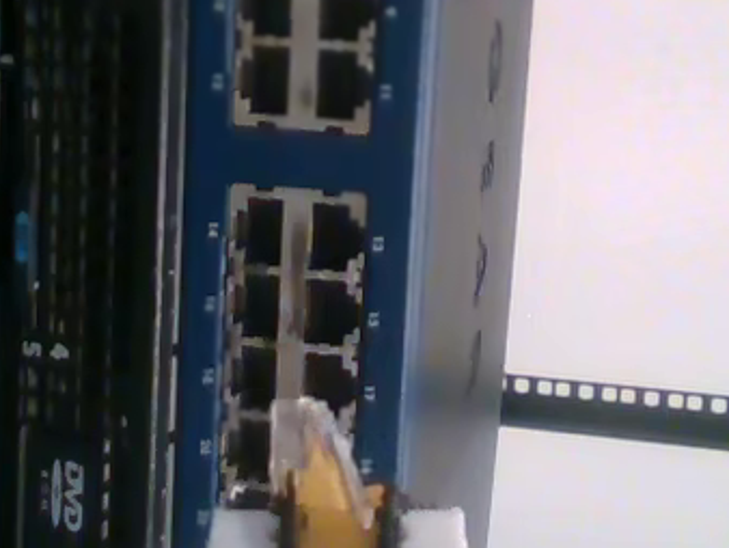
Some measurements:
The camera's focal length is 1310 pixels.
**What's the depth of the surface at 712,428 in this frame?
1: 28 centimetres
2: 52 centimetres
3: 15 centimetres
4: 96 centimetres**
4: 96 centimetres

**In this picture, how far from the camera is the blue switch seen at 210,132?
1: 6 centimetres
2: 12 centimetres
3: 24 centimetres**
3: 24 centimetres

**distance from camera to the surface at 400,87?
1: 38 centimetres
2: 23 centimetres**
2: 23 centimetres

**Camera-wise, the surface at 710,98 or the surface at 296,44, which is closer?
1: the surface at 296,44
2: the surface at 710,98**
1: the surface at 296,44

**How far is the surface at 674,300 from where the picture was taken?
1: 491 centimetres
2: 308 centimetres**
2: 308 centimetres

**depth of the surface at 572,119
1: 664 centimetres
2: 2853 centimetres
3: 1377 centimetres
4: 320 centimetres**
4: 320 centimetres

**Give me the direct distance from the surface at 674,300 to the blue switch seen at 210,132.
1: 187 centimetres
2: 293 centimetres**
2: 293 centimetres

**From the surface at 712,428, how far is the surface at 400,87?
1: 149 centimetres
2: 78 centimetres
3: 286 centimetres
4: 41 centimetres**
2: 78 centimetres

